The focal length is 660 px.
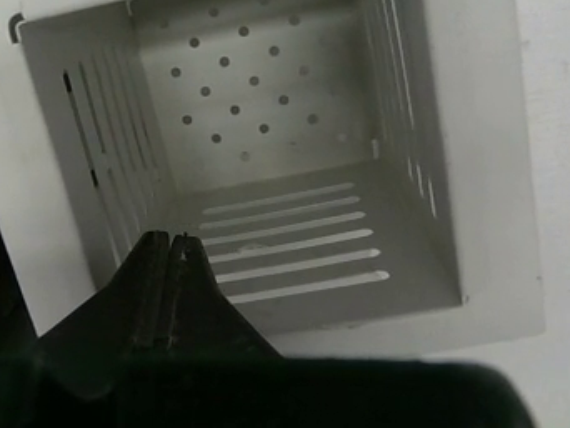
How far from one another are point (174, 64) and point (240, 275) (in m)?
0.097

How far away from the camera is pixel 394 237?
6.89 inches

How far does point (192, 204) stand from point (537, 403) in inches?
7.29

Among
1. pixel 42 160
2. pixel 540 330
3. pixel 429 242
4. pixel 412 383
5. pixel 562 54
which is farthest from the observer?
pixel 562 54

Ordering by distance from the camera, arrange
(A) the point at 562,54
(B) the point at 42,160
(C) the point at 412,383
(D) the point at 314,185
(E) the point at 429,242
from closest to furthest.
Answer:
(C) the point at 412,383 < (B) the point at 42,160 < (E) the point at 429,242 < (D) the point at 314,185 < (A) the point at 562,54

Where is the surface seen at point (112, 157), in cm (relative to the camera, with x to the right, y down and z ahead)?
(-4.4, -1.5, 16.4)

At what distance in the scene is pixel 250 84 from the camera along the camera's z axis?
0.772ft

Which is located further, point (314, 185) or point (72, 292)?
point (314, 185)

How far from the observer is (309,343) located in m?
0.145

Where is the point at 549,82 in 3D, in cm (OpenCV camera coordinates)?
(9.8, -5.0, 25.7)

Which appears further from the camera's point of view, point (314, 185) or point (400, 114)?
point (314, 185)

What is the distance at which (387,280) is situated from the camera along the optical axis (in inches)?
6.14

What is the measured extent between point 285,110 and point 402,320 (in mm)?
114

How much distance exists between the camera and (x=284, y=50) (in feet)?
0.759

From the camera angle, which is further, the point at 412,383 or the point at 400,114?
the point at 400,114

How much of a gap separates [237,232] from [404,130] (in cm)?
5.7

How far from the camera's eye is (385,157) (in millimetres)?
227

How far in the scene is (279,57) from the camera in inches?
9.13

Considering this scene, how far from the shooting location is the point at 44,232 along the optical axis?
0.130 metres

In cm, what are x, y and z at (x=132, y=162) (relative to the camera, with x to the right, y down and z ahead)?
(-4.4, -1.5, 18.7)

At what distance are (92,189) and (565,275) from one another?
215 mm

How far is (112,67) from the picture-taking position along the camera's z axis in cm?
18.2

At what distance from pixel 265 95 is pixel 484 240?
0.119m
